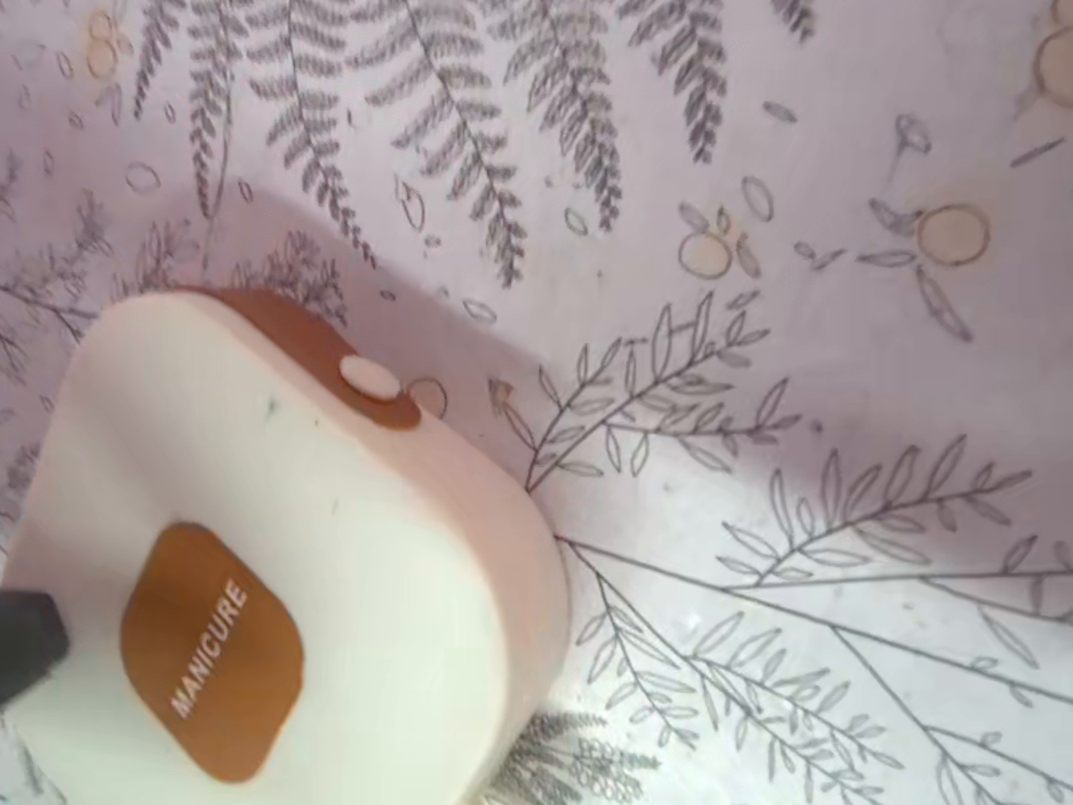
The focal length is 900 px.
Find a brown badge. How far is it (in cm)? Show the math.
Position in the image: (207, 626)
Endpoints: (139, 576), (280, 727)
Size in pixels = √((280 − 139)² + (727 − 576)²) = 207 px
Actual size ≈ 3.8 cm
Distance = focal length × actual size ÷ size in pixels = 900 × 3.8 ÷ 207 = 16.5 cm
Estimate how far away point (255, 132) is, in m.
0.185
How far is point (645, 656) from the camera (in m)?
0.155
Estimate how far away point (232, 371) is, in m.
0.153
